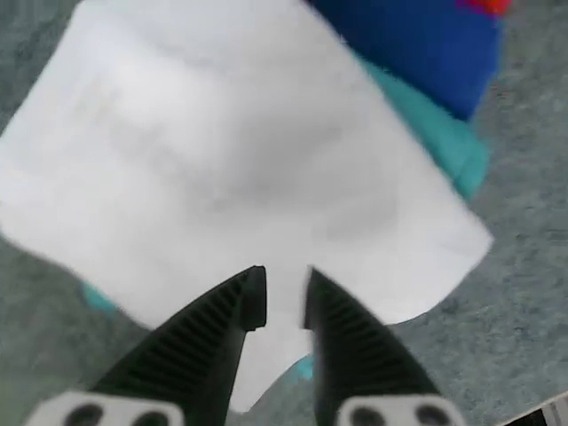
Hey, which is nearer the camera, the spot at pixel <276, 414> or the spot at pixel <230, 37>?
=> The spot at pixel <230, 37>.
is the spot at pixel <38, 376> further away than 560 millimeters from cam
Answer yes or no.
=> No.
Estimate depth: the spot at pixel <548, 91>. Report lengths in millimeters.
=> 245 millimeters.
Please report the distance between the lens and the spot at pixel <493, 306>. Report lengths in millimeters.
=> 269 millimeters.
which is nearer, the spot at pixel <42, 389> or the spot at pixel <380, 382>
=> The spot at pixel <380, 382>.
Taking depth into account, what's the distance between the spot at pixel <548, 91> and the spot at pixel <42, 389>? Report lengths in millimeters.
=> 357 millimeters.
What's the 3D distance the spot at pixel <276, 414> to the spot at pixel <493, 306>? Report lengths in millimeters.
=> 160 millimeters.
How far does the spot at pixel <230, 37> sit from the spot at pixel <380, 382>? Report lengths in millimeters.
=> 149 millimeters.
